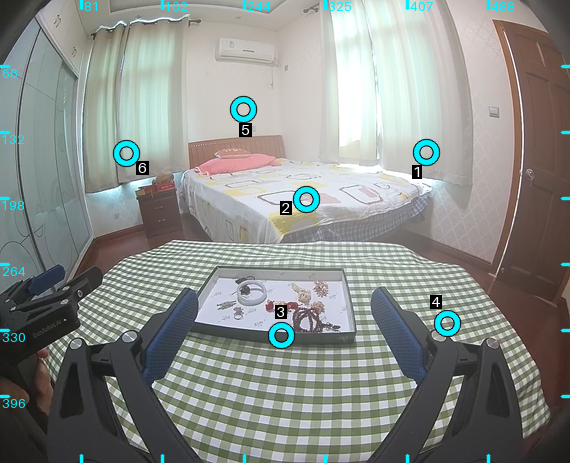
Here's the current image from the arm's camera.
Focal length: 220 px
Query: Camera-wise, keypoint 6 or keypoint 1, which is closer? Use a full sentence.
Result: Comparing keypoint 6 with keypoint 1, the nearer to the camera is keypoint 1.
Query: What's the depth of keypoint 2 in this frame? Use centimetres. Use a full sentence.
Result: The range from the camera to keypoint 2 is 102 centimeters.
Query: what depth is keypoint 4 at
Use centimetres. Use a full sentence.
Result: Along the camera's viewing axis, keypoint 4 is 34 centimeters out.
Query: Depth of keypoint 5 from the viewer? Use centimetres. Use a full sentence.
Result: Along the camera's viewing axis, keypoint 5 is 266 centimeters out.
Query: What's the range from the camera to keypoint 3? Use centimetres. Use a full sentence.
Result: Seen from the camera, keypoint 3 lies at a depth of 35 centimeters.
